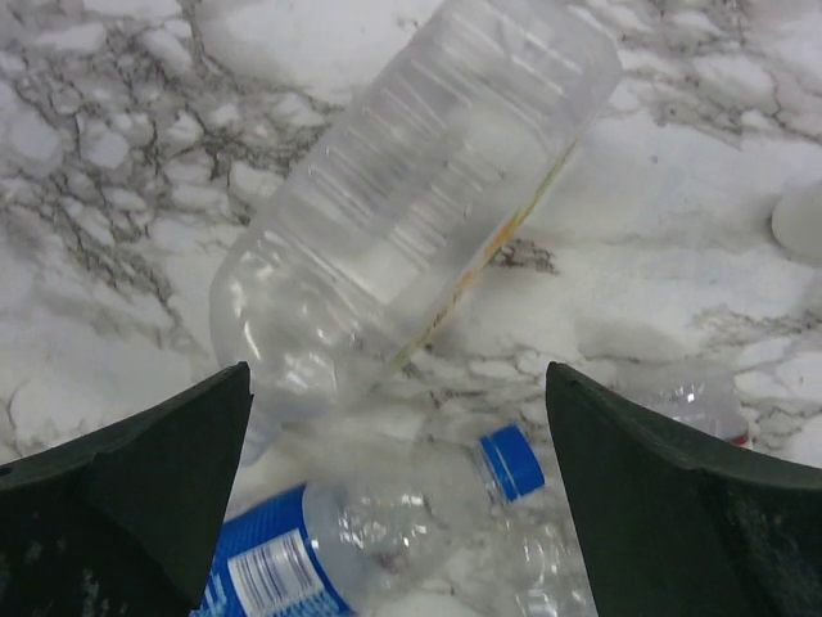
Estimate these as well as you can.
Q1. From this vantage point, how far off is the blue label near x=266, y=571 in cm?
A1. 20.0 centimeters

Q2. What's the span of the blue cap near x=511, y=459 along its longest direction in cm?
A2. 2.8 centimeters

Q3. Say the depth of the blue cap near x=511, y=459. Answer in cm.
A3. 21.1 centimeters

